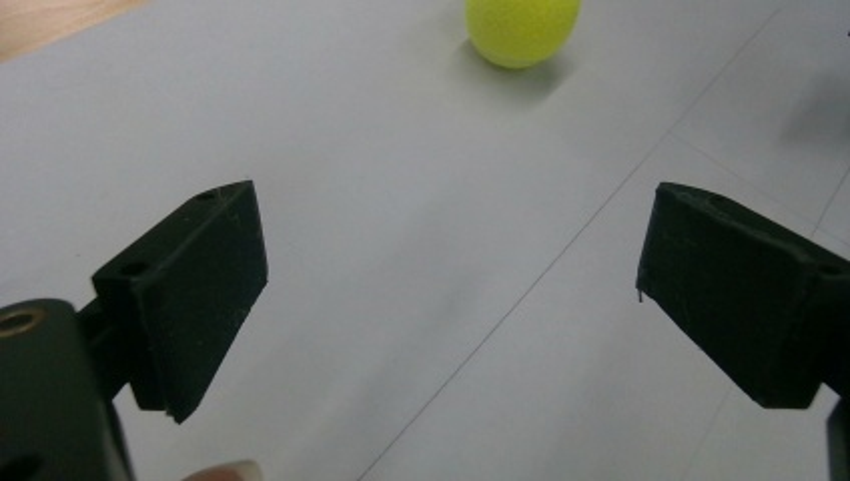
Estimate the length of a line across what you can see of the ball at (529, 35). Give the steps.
Physical size ~ 5.7 cm
Opposite edges: (468, 35), (568, 35)
Apparent size = 568 - 468 = 100 px
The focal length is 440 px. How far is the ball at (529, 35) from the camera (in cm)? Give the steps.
Distance from the camera = focal length * physical size / apparent size = 440 * 5.7 / 100 = 25.1 cm
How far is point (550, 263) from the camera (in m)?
0.213
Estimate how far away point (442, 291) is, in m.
0.200
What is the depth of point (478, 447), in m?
0.169
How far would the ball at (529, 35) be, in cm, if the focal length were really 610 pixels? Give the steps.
Distance from the camera = focal length * physical size / apparent size = 610 * 5.7 / 100 = 34.8 cm
